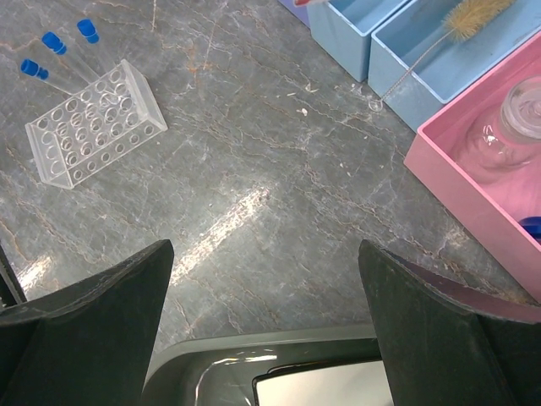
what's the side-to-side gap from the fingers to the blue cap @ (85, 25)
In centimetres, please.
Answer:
15.7 centimetres to the left
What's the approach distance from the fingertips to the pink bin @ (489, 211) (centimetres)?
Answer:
5.0 centimetres
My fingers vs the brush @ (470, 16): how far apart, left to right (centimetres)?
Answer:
15.5 centimetres to the right
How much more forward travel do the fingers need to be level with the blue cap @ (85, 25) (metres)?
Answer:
0.224 metres
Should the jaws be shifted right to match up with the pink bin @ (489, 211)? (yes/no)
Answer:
yes
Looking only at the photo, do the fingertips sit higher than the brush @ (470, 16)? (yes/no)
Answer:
no
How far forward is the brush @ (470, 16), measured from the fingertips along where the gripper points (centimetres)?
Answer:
18.5 centimetres
